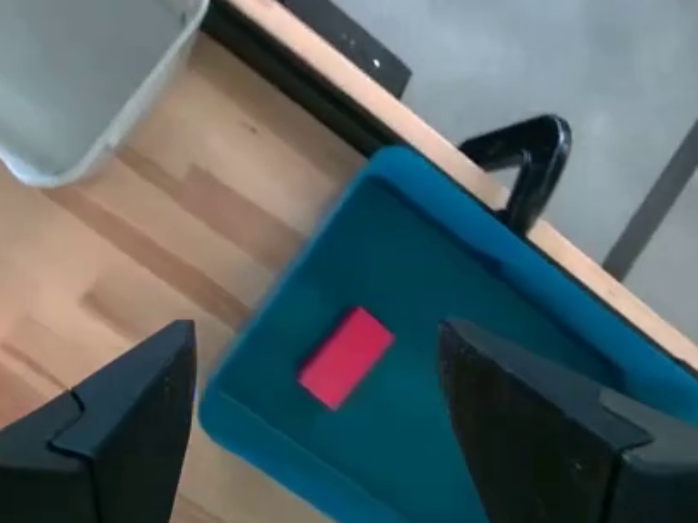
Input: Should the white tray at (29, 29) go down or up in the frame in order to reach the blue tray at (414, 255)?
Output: down
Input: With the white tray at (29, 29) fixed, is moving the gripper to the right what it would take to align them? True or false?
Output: False
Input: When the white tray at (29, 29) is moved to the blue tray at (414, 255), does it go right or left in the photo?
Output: right
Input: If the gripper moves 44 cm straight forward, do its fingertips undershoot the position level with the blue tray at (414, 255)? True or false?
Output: False
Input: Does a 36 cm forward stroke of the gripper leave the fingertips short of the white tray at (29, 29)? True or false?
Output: False
